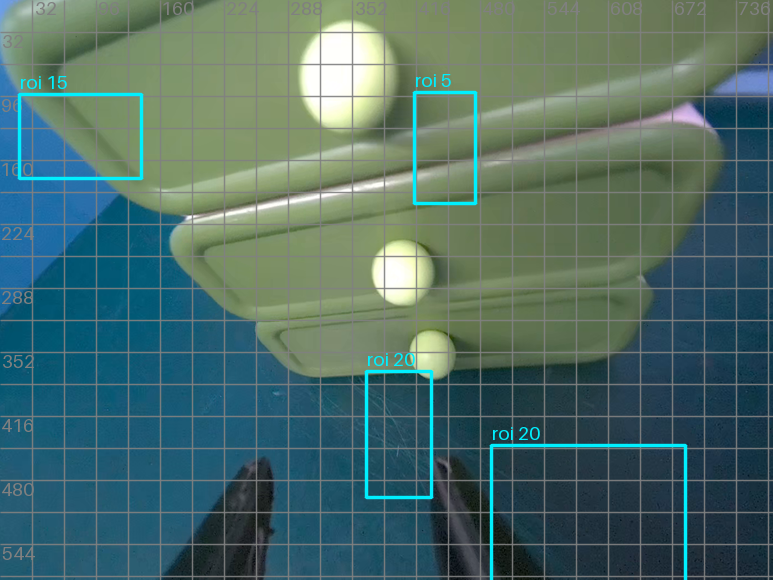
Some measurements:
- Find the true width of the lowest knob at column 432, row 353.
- 2.3 cm
